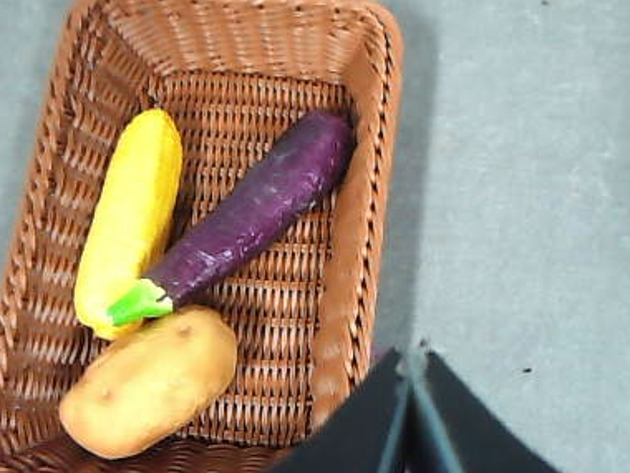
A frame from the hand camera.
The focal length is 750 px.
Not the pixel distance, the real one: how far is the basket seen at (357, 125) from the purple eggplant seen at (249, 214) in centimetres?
about 8.8 cm
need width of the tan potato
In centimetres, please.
about 5.6 cm
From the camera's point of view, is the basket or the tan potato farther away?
the basket
